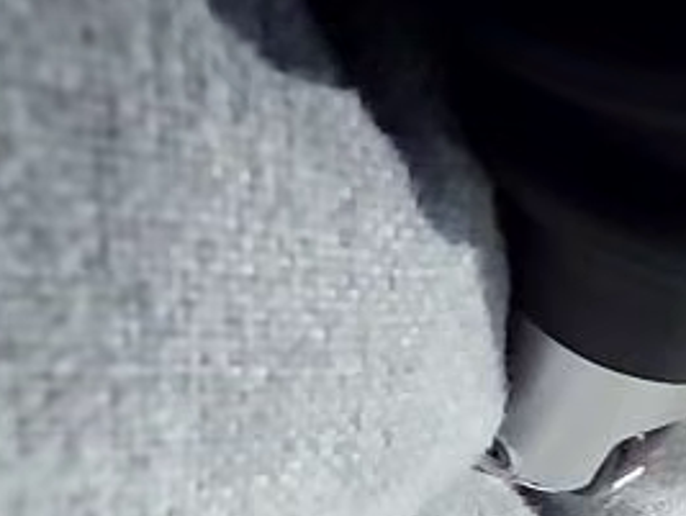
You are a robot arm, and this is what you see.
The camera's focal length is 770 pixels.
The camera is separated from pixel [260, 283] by six centimetres.
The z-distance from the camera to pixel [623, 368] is seven centimetres.
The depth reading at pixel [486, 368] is seven centimetres.
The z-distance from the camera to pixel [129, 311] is six centimetres.
